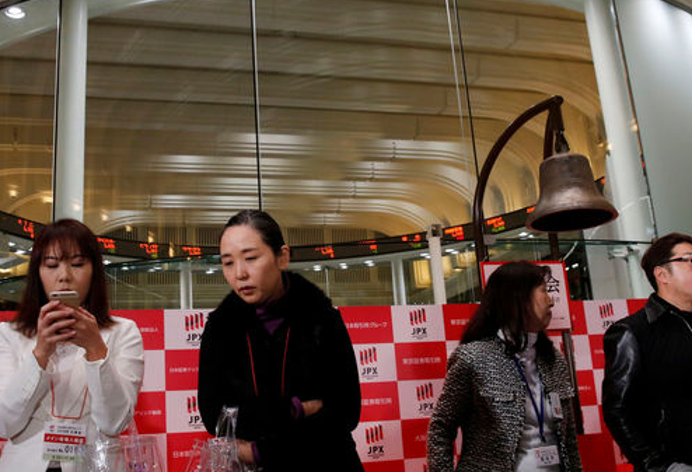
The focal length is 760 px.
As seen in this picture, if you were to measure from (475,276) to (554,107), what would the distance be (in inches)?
48.7

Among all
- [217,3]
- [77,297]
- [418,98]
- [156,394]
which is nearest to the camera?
[77,297]

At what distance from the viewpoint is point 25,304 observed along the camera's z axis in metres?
2.05

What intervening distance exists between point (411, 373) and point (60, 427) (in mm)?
2528

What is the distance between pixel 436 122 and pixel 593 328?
3.06 m

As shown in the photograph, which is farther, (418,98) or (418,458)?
(418,98)

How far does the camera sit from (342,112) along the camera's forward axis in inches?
296

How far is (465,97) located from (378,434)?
3.59 m

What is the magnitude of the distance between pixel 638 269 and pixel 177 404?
3273mm

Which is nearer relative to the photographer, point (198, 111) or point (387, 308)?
point (387, 308)

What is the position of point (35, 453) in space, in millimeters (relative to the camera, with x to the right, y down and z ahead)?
(-732, 513, 1830)

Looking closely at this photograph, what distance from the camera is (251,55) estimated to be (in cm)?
619

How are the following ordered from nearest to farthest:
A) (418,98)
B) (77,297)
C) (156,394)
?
(77,297)
(156,394)
(418,98)

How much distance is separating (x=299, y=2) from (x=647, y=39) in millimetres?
2967

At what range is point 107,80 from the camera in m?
6.24

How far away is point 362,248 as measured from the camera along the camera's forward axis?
6316 millimetres

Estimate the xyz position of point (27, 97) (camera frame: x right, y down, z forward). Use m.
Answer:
(-2.57, -1.12, 6.23)

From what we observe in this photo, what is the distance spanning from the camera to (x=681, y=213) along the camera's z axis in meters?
6.07

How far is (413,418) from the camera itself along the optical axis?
13.3ft

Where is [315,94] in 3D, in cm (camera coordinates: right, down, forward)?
(-27, -129, 699)

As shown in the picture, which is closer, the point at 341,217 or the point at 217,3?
the point at 217,3

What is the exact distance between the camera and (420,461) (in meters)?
4.08

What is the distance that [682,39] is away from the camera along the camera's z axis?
662 cm
